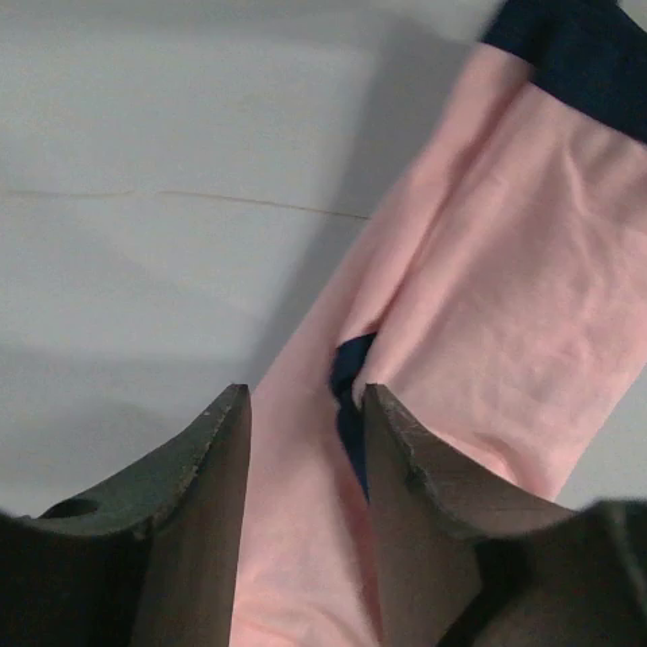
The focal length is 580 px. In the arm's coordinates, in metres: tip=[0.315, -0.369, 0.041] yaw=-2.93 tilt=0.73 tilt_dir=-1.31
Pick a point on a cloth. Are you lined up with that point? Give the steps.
Cloth: pixel (551, 232)
Spot straight below the gripper: (309, 377)
Error right in the image ≈ 0.064 m
Error up in the image ≈ 0.041 m
Image right, in the arm's axes = (cos(yaw), sin(yaw)) = (cos(-2.93), sin(-2.93)) = (-0.978, -0.210)
Image up, in the arm's axes = (-sin(yaw), cos(yaw)) = (0.210, -0.978)
Move = error right × image right + error up × image up = 0.064 × (-0.978, -0.210) + 0.041 × (0.210, -0.978) = (-0.054, -0.054) m
Goal = tip + move = (0.315, -0.369) + (-0.054, -0.054) = (0.261, -0.423) m
Length of the move = √((-0.054)² + (-0.054)²) = 0.076 m
Lined up (within 0.02 m)? 0.076 ≥ 0.02, so no
